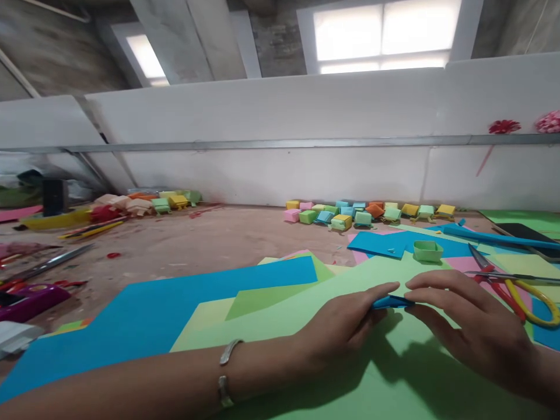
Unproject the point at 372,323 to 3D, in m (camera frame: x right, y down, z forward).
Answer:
(0.094, 0.160, 0.176)

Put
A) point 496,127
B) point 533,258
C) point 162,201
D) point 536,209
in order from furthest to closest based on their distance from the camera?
point 162,201
point 536,209
point 496,127
point 533,258

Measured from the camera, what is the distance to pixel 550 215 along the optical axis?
12.29 inches

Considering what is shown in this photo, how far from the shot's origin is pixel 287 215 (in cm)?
57.0

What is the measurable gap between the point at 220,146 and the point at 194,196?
1.006 ft

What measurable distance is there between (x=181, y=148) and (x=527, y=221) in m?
1.10

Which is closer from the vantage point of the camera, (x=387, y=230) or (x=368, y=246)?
(x=368, y=246)

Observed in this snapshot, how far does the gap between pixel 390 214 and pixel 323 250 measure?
0.23m

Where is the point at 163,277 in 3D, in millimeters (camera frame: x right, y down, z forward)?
(-203, 169, 447)

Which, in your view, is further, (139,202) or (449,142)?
(139,202)

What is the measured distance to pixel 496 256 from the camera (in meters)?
0.25

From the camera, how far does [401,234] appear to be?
0.39 m

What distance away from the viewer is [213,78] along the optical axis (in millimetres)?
1651

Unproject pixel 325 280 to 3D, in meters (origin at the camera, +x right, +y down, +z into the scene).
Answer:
(0.076, 0.161, 0.309)

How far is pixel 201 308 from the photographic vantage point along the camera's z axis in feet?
1.10

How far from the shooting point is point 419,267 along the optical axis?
0.914 feet

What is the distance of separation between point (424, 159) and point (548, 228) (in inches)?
15.37

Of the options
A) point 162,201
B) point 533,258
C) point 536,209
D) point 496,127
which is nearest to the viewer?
point 533,258

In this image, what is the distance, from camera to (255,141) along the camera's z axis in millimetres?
647

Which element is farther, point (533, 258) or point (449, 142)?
point (449, 142)

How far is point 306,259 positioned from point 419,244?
234 mm

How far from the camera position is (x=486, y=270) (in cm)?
22.1

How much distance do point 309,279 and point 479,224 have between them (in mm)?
483
